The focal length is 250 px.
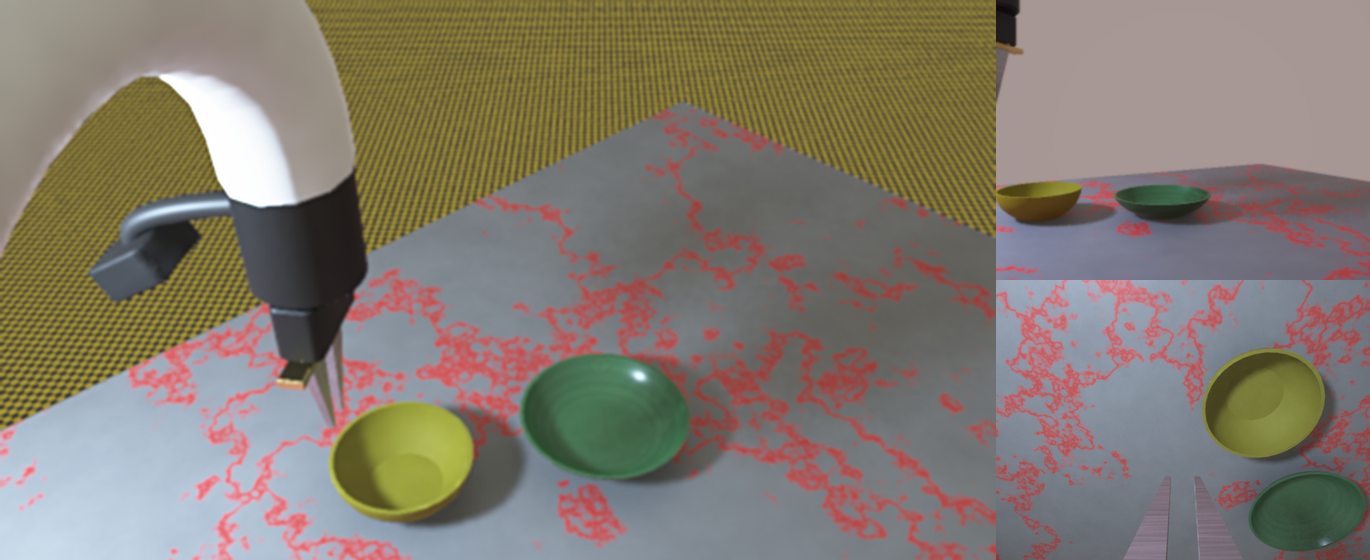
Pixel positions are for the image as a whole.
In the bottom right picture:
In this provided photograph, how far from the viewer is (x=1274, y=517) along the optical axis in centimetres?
33.6

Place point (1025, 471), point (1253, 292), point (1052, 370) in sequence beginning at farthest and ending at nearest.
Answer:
point (1025, 471) → point (1052, 370) → point (1253, 292)

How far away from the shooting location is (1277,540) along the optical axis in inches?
13.21

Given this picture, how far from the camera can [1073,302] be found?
0.743 ft

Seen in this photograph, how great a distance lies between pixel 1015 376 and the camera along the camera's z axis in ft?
0.86

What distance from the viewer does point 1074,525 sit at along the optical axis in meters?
0.37

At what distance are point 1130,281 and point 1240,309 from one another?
3.86 inches

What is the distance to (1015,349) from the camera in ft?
0.82

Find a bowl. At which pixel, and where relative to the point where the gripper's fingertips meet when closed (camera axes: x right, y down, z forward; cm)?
(1263,402), offset (8.3, -4.8, 13.1)

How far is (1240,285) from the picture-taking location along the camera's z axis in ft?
0.71

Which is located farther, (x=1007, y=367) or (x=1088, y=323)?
(x=1007, y=367)

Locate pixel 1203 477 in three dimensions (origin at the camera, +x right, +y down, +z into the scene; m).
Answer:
(0.025, 0.071, 0.316)

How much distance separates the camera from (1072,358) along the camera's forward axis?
251 millimetres

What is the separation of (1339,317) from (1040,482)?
14.96 inches

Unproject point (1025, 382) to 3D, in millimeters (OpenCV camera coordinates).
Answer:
(-164, -39, 265)

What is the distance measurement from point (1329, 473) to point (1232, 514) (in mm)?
134

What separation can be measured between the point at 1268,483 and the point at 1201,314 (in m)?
0.21

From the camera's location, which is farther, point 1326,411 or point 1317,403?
point 1326,411
